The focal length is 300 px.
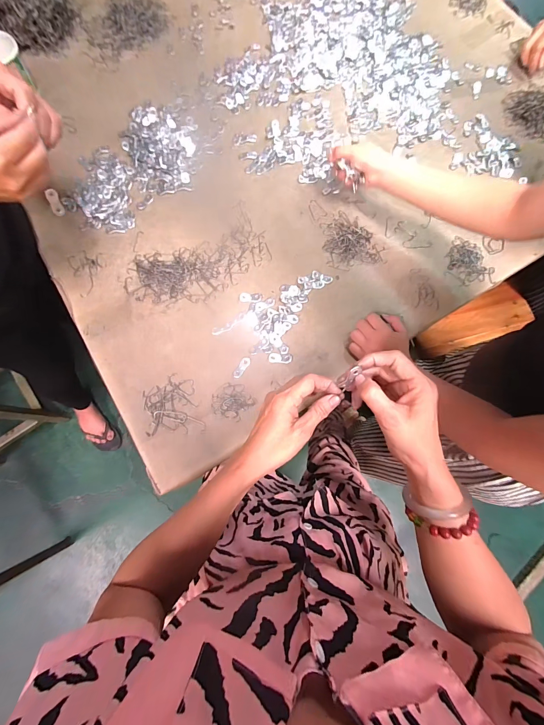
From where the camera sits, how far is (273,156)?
61.3 cm

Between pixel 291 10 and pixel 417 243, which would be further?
pixel 291 10

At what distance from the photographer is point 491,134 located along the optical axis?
64.1 cm

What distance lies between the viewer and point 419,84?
2.182 feet

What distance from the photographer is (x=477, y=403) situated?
0.36 meters

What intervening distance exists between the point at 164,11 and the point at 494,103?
2.557 ft

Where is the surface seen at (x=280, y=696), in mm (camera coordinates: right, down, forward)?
(5, 207, 189)

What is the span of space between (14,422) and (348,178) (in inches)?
60.19

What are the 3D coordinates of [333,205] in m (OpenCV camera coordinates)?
(0.119, -0.304, 0.589)

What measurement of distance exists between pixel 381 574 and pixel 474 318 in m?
0.62

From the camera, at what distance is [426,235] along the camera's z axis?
581mm

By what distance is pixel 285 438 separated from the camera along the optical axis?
1.014 ft

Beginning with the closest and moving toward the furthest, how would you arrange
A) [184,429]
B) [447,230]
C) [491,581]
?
[491,581] < [184,429] < [447,230]

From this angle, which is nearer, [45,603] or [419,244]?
[419,244]

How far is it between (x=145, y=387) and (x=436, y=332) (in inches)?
25.40

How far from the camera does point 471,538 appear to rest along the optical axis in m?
0.31

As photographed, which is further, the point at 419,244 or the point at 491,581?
the point at 419,244

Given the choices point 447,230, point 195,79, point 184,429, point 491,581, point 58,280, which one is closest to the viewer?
point 491,581

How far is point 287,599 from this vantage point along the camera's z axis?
0.29 metres

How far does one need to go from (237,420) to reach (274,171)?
49.3 cm

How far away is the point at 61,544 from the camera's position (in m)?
1.05

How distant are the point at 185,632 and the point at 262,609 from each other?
0.07m

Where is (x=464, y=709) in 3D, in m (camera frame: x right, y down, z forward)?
(0.130, 0.235, 0.206)
